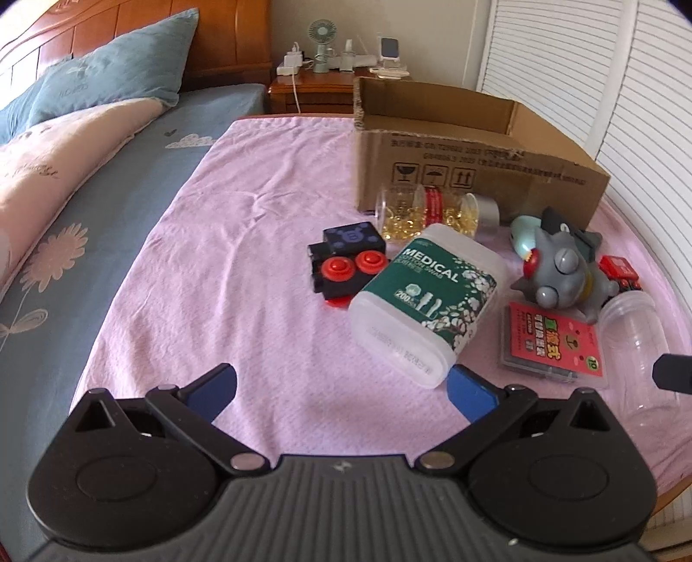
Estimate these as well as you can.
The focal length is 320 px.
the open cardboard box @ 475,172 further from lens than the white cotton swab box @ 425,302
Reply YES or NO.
YES

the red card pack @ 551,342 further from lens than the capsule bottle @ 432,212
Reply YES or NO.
NO

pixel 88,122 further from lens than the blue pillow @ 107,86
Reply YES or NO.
NO

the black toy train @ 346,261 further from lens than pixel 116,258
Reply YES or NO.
NO

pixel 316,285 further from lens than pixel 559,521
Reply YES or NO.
YES

